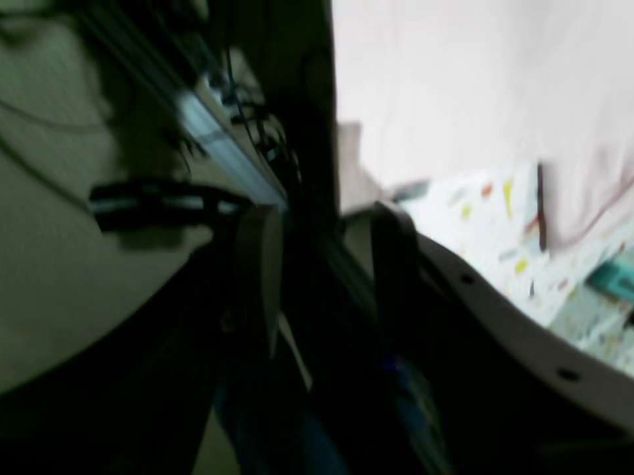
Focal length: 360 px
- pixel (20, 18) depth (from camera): 57.3 centimeters.
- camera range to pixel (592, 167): 21.6 centimeters.
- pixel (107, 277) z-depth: 87.3 centimeters.
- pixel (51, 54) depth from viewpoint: 61.5 centimeters.
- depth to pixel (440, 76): 14.0 centimeters.
